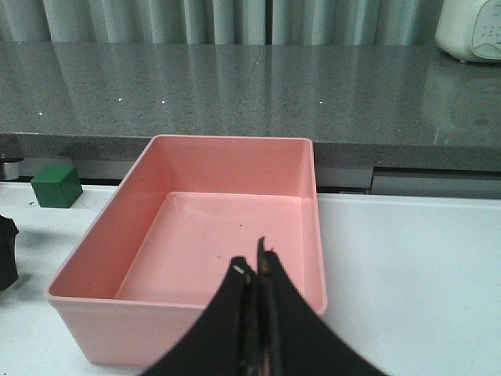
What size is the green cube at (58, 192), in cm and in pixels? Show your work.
Physical size ≈ 7.2 cm
Endpoints: (50, 165), (63, 208)
Apparent size = sqrt((63 - 50)^2 + (208 - 165)^2) = 45 px
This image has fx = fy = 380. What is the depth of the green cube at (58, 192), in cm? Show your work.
Distance = focal length * physical size / apparent size = 380 * 7.2 / 45 = 60.8 cm
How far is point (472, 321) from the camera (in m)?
0.415
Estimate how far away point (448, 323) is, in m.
0.415
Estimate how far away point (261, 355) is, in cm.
10.1
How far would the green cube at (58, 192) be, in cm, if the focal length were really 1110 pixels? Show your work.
Distance = focal length * physical size / apparent size = 1110 * 7.2 / 45 = 177.6 cm
